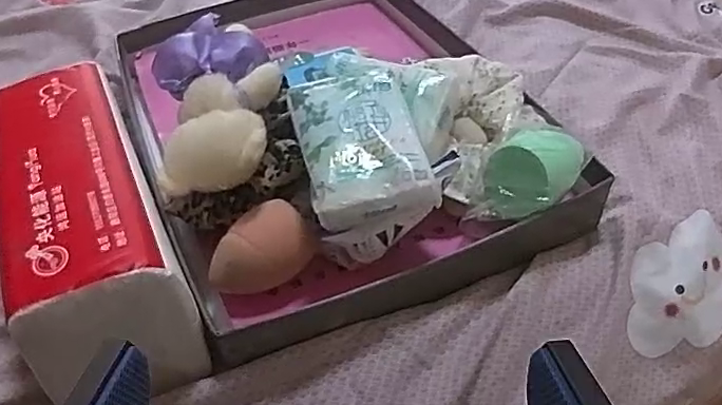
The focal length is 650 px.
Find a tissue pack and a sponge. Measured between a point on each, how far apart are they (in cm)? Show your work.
Tissue pack: pixel (366, 142), depth ≈ 29.6 cm
Sponge: pixel (263, 248), depth ≈ 30.6 cm
Gap in the image plane ≈ 6.9 cm
Depth gap = 30.6 − 29.6 = 1.0 cm
Total distance = √(gap in the image plane² + depth gap²) = √(6.9² + 1.0²) = 7.0 cm
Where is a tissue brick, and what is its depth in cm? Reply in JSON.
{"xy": [71, 185], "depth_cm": 27.9}
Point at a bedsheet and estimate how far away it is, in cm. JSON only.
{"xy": [620, 111], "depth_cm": 41.1}
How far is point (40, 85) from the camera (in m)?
0.343
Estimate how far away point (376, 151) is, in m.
0.293
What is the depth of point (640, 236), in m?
0.341
